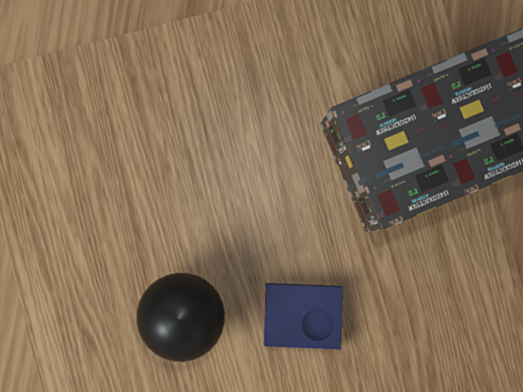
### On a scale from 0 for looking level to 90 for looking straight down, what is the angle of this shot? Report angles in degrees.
86

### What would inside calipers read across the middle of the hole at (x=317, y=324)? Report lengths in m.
0.027

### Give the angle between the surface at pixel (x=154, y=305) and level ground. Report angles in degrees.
39

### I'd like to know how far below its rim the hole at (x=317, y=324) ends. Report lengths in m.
0.004

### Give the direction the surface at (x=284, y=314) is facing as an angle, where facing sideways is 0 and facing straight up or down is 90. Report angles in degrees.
90

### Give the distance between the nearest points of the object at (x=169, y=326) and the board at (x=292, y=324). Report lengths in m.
0.037

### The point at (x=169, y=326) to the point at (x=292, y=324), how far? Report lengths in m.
0.115

